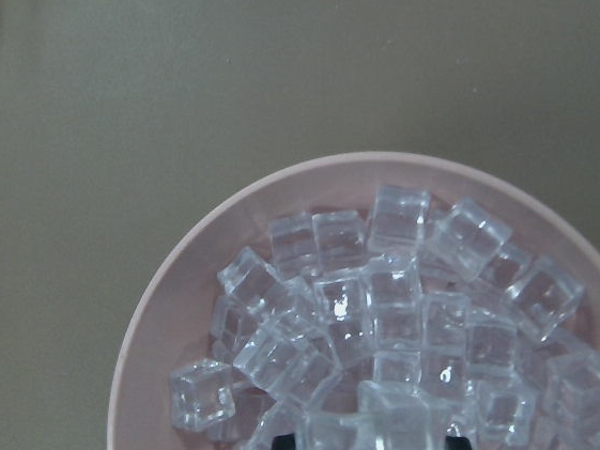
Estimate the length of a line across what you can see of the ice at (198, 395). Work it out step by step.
True size ≈ 2.5 cm
Opposite edges: (171, 397), (231, 393)
Size in the image = √((231 − 171)² + (397 − 393)²) = 60 px
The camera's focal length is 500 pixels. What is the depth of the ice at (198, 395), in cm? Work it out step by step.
Distance = focal length × true size / size in the image = 500 × 2.5 / 60 = 20.8 cm
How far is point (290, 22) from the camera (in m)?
0.311
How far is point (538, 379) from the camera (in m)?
0.198
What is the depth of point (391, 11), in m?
0.298
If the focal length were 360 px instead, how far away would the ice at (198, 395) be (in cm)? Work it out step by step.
Distance = focal length × true size / size in the image = 360 × 2.5 / 60 = 15.0 cm
